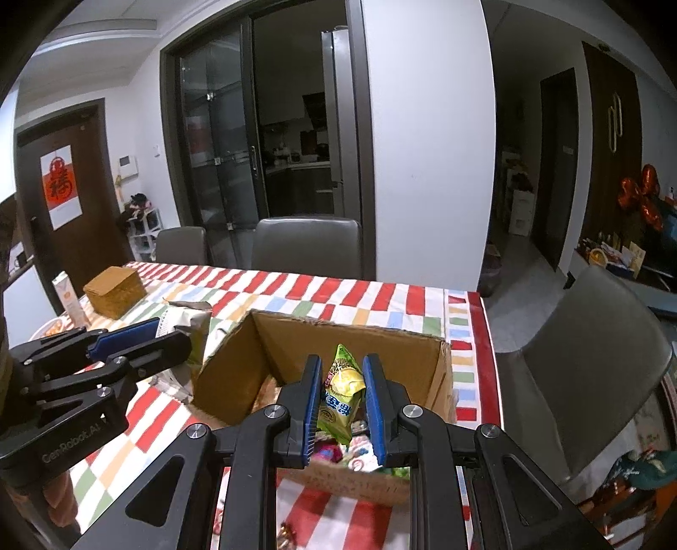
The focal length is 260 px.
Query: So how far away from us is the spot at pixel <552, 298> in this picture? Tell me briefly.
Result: Close to 65.3 inches.
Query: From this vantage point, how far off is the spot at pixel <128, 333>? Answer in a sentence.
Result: The spot at pixel <128, 333> sits about 4.8 inches away.
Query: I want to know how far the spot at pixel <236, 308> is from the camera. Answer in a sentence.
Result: That's 22.4 inches.
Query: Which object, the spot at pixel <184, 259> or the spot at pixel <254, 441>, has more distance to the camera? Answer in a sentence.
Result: It's the spot at pixel <184, 259>.
